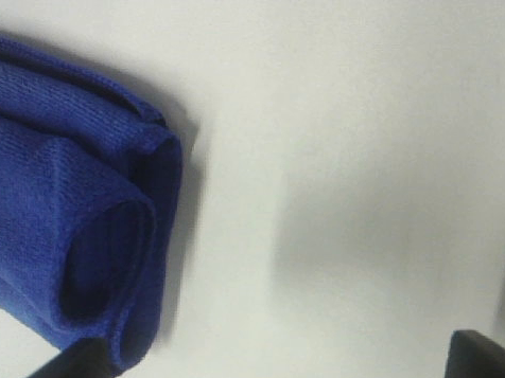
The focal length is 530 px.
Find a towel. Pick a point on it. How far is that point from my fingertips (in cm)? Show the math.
Where the fingertips would meet: pixel (273, 373), depth: about 12.0 cm
Towel: pixel (56, 166), depth: about 15.2 cm
Ahead = object depth - fingertip depth = 15.2 - 12.0 = 3.2 cm
Right of the fingertips: about -6.1 cm
Down from the fingertips: about -5.1 cm
Total distance = sqrt(ahead^2 + right^2 + down^2) = sqrt(3.2^2 + (-6.1)^2 + (-5.1)^2) = 8.6 cm
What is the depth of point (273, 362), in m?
0.181
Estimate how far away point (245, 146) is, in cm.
16.4
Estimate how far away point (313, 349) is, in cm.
17.3
